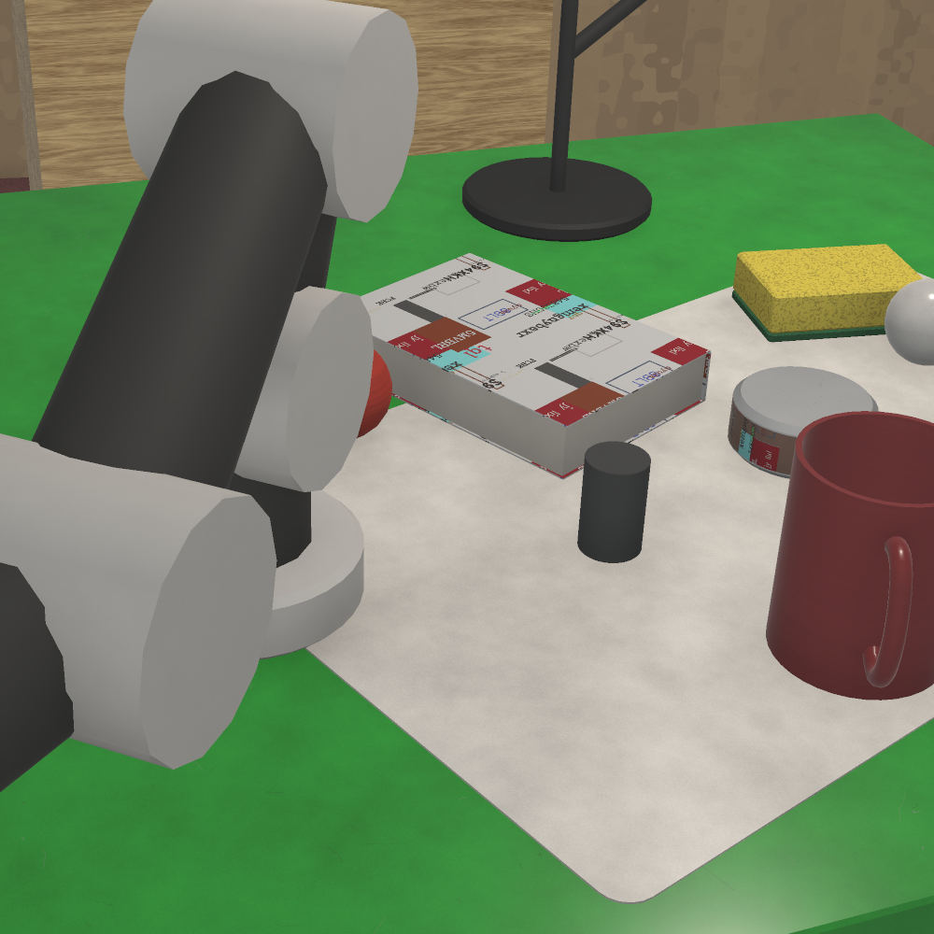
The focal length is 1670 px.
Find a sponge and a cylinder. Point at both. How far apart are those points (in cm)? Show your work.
Sponge: at (819, 290), depth ≈ 111.2 cm
Cylinder: at (614, 502), depth ≈ 86.6 cm
Difference in the image plane ≈ 20.8 cm
Depth difference = 111.2 − 86.6 = 24.6 cm
Total distance = √(difference in the image plane² + depth difference²) = √(20.8² + 24.6²) = 32.2 cm
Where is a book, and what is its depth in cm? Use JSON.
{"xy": [530, 362], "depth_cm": 100.5}
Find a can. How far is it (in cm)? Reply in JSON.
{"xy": [786, 411], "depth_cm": 96.5}
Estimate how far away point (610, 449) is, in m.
0.879
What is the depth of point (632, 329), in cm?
105.0
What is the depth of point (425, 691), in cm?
78.7
